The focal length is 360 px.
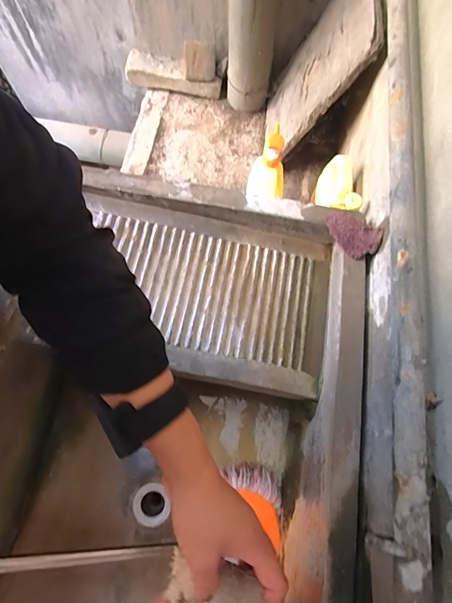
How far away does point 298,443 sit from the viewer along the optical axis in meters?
0.594

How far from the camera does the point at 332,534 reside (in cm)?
41.8

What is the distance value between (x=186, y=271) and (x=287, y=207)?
18.7cm

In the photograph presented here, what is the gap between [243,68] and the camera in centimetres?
83.8

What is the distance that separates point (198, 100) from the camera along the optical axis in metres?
0.946

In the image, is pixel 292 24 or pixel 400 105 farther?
pixel 292 24

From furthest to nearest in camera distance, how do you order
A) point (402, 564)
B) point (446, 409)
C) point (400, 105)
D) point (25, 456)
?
1. point (25, 456)
2. point (400, 105)
3. point (446, 409)
4. point (402, 564)

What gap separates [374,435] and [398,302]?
7.70 inches

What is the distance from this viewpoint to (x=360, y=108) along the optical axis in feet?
2.331

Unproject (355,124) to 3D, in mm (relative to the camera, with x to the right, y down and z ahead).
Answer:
(273, -372, 752)

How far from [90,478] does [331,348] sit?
1.553 ft

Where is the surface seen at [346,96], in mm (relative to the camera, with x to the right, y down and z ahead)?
(235, -398, 695)

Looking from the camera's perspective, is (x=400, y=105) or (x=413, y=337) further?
(x=400, y=105)

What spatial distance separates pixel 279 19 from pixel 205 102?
0.841ft

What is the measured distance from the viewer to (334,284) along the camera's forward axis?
54.3 centimetres

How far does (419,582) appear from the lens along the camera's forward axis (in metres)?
0.259

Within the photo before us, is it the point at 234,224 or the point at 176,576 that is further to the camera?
the point at 234,224

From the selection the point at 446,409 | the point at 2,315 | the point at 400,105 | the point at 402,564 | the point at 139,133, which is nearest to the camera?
the point at 402,564

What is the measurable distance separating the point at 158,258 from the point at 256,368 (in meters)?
0.230

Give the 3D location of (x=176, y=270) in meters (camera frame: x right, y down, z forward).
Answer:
(-0.077, -0.049, 0.561)

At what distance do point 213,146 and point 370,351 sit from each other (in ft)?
2.204

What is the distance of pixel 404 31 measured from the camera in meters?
0.459

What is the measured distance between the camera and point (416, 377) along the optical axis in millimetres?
314
